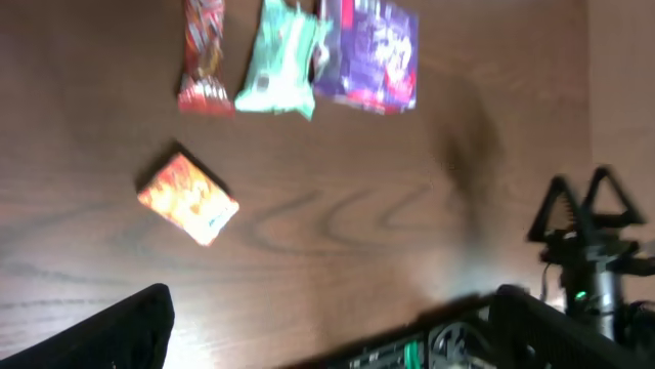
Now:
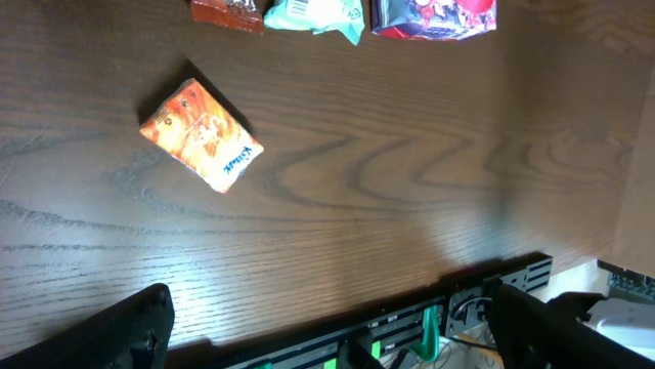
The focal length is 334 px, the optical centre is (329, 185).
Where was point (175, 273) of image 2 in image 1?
hidden
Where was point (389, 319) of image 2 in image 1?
[370, 357]
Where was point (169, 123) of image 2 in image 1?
[160, 189]
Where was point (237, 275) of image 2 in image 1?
[223, 321]
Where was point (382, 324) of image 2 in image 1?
[363, 363]
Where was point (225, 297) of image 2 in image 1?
[213, 343]
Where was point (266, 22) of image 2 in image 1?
[237, 107]
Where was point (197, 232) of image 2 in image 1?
[185, 282]
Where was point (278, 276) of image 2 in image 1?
[261, 320]
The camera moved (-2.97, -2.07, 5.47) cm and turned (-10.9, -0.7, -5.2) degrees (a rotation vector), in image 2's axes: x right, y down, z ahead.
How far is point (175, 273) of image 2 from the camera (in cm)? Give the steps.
Same point in image 1: hidden, so can't triangulate
Depth by eye ≈ 27.6 cm
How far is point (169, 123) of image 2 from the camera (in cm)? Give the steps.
Same point in image 1: (160, 189)
Lens distortion: small
Without the rotation = (160, 189) rotated by (10.9, 0.7, 5.2) degrees = (165, 110)
Shift in y = 110 - 123 = -13 px
Pixels from centre = 110 - 185 = -75 px
Depth = (focal length * move down - pixels from centre * move ahead) / shift = (334 * (-2.07) - (-75) * 5.47) / (-13) = (-691.38 - (-410.25)) / (-13) = -281.13 / (-13) = 21.6 cm
